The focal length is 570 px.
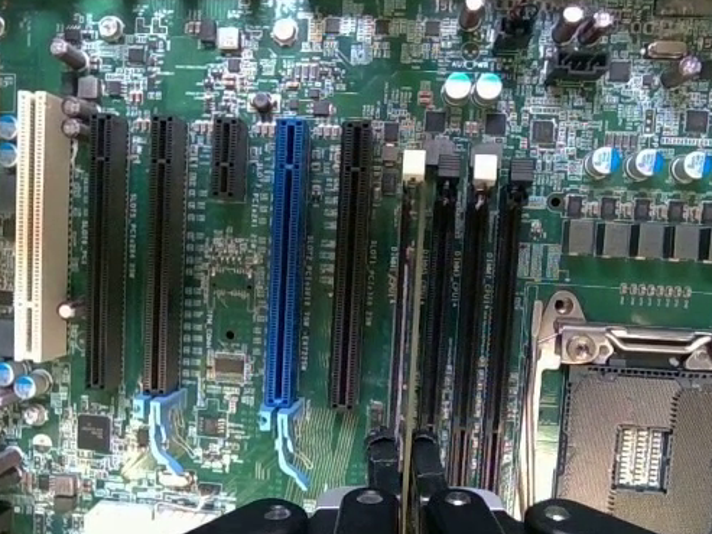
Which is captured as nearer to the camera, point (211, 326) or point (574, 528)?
point (574, 528)

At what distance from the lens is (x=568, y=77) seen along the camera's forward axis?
6.89 inches

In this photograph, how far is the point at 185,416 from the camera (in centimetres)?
19.1

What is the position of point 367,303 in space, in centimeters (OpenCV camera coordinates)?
(0.4, 1.2, 18.4)

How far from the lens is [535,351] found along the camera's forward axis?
178 millimetres

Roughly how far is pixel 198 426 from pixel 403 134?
0.119 metres

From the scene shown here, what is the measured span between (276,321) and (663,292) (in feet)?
0.399

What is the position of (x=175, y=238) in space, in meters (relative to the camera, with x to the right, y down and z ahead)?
(-0.060, -0.009, 0.188)

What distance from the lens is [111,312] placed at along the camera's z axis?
0.186 metres

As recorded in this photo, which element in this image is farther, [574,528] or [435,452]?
[435,452]

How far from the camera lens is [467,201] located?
0.178 m

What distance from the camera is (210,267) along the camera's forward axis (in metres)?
0.190

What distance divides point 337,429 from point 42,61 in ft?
0.519

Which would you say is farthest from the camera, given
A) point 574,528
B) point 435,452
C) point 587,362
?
point 587,362

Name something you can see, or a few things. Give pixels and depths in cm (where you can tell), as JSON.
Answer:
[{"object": "empty CPU socket", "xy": [644, 432], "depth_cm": 17.6}, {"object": "ram", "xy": [410, 361]}, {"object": "white clip", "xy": [413, 163], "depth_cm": 16.5}]

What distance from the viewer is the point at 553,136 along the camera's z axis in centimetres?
17.9

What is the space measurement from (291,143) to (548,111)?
0.265ft

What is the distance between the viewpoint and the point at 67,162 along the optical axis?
0.189 metres
